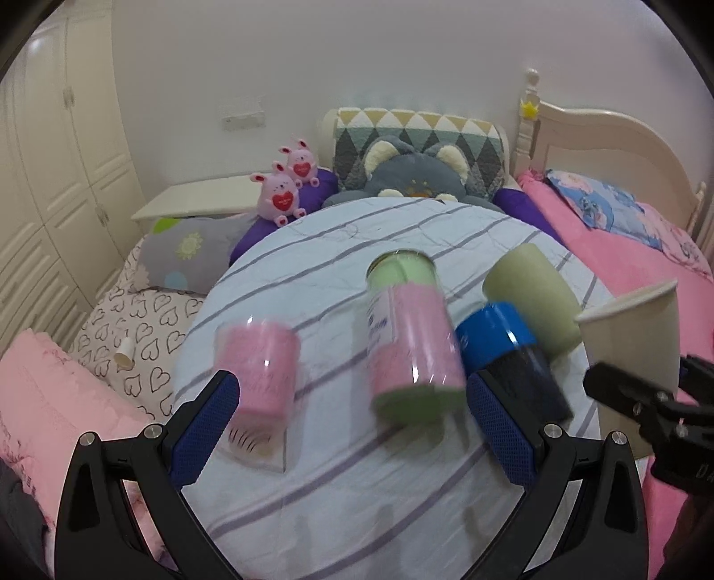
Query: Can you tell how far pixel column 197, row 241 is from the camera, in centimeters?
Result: Approximately 89.9 centimeters
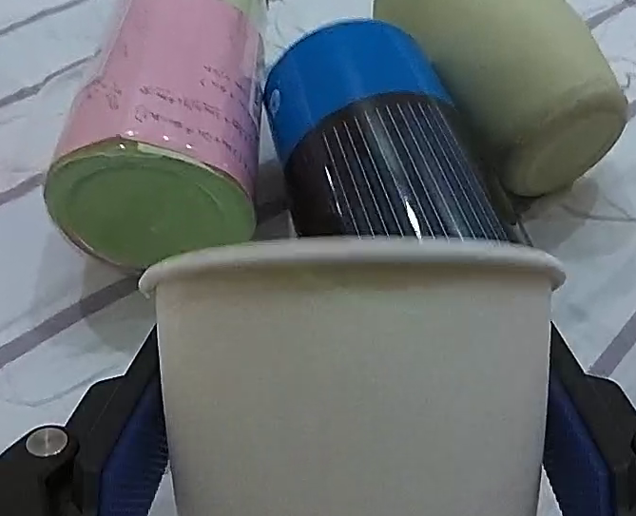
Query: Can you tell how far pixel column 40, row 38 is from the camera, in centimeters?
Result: Approximately 27.6 centimeters
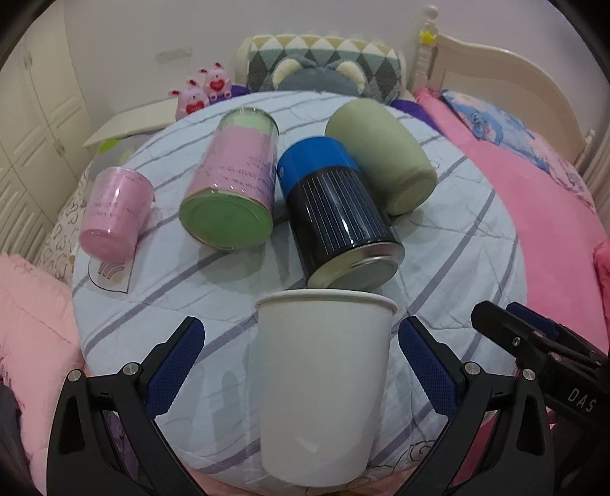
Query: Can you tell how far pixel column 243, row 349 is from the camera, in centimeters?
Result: Approximately 13.7 centimeters
